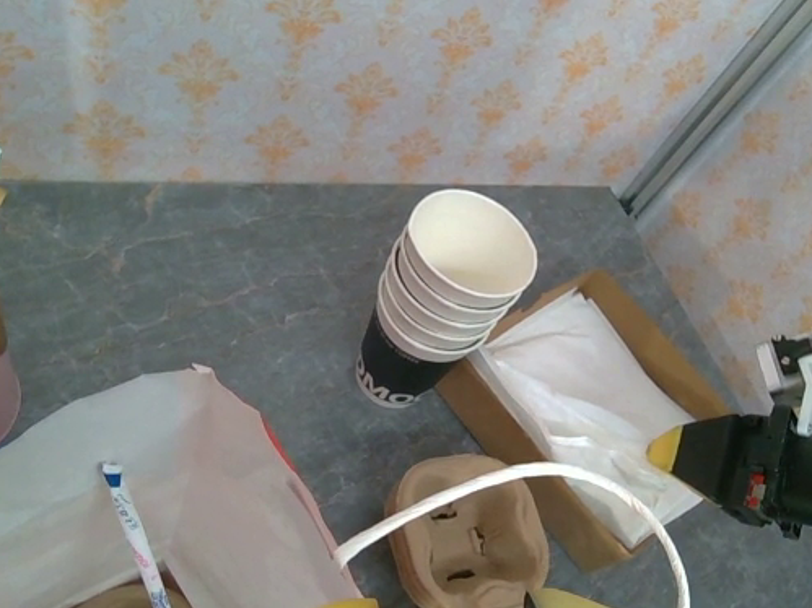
Judging by the image, how wide do you think the cup at column 471, row 249 is?
a: 48 mm
b: 86 mm
b
how far is it the bag at column 25, row 532 to the cup at column 471, row 249
a: 174 mm
b: 322 mm
c: 94 mm
d: 51 mm
b
Find which of the bag at column 25, row 532 and the cup at column 471, row 249 lies farther from the camera.
a: the bag
b: the cup
b
